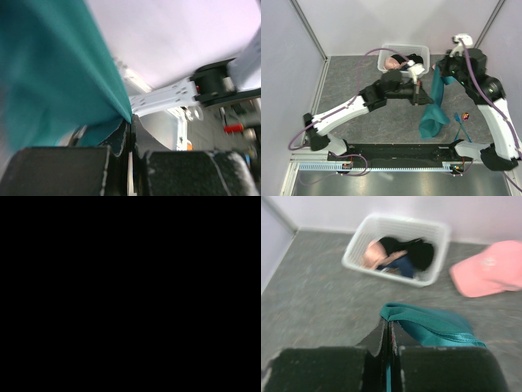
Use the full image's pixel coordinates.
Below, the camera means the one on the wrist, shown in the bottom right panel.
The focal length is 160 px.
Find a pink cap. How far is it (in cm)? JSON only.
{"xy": [489, 273], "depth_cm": 50.1}
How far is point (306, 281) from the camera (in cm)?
68.1
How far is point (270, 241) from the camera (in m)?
0.780
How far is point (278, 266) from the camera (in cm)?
73.6
